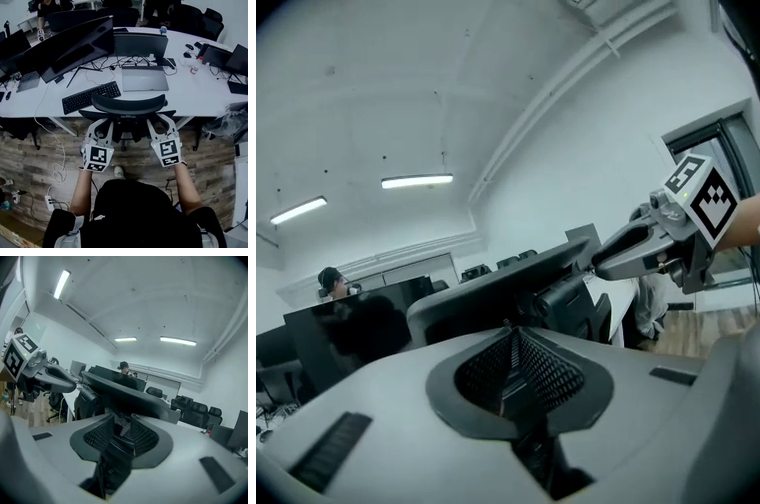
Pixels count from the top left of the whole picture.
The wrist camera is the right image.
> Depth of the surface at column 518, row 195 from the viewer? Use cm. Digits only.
276
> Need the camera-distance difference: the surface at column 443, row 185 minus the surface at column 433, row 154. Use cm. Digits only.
105
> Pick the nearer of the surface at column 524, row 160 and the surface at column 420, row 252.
surface at column 524, row 160
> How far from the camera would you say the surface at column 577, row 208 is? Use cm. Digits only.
191
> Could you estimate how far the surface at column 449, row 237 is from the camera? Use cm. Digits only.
350
